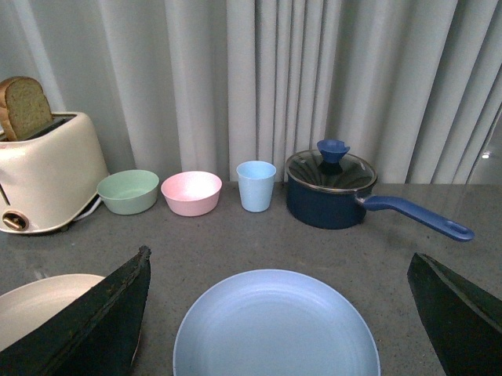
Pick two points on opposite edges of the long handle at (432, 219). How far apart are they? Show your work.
Actual size ≈ 16.1 cm
Edge pixels: (365, 197), (474, 234)
Apparent size = sqrt((474 - 365)^2 + (234 - 197)^2) = 115 px
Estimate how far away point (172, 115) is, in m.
0.659
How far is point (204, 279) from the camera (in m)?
0.460
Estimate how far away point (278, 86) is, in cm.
59.6
